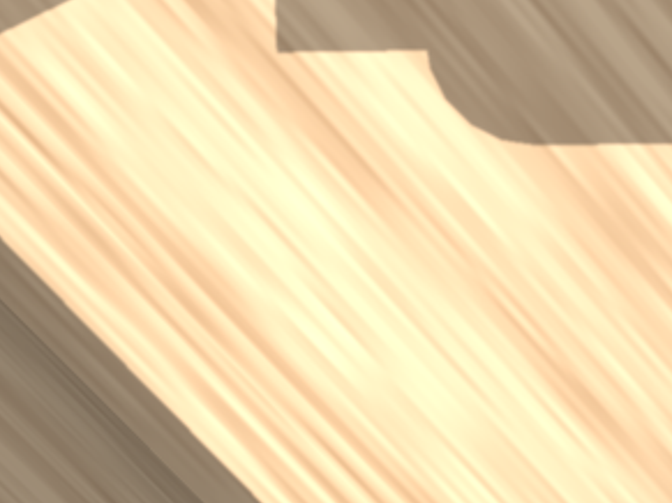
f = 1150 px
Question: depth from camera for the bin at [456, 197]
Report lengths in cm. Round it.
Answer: 26 centimetres

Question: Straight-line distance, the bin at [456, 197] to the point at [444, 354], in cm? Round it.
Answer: 4 centimetres

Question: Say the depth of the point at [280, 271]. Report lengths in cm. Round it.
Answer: 27 centimetres

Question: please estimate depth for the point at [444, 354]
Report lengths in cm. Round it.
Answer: 27 centimetres

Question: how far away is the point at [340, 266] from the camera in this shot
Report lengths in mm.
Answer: 270 millimetres

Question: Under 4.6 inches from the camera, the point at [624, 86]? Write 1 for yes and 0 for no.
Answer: 0

